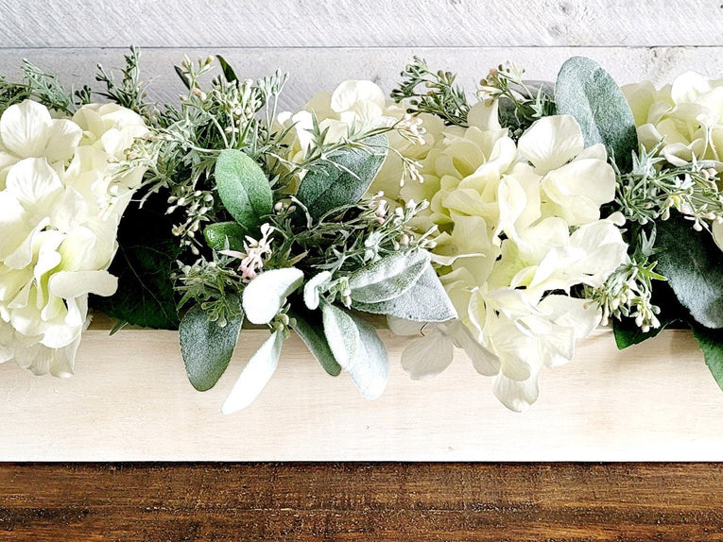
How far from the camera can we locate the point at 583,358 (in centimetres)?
60

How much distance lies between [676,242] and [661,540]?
0.64ft

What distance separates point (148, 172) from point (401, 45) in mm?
342

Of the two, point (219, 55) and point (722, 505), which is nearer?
point (722, 505)

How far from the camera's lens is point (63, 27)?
796 mm

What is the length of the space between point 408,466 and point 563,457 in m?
0.11

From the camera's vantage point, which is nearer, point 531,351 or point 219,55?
point 531,351

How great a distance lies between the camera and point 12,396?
61cm

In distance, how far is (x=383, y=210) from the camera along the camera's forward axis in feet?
1.63

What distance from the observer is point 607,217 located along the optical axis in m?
0.56

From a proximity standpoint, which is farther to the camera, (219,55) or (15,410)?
(219,55)

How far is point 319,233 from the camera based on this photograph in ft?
1.70

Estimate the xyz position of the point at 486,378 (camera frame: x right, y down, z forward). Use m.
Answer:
(0.09, 0.08, 0.61)

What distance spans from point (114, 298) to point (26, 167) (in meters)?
0.11

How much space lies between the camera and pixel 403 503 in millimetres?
595

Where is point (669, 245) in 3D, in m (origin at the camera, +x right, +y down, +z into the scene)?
(0.20, -0.02, 0.57)

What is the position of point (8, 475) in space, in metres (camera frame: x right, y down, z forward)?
(-0.25, 0.14, 0.62)

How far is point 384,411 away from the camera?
0.62 m

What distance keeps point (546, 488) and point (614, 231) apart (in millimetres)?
204

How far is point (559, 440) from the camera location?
0.63 meters

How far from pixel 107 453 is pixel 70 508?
0.17ft

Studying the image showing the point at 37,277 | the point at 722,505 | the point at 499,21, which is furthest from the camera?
the point at 499,21

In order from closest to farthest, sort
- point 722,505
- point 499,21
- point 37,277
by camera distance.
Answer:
point 37,277
point 722,505
point 499,21
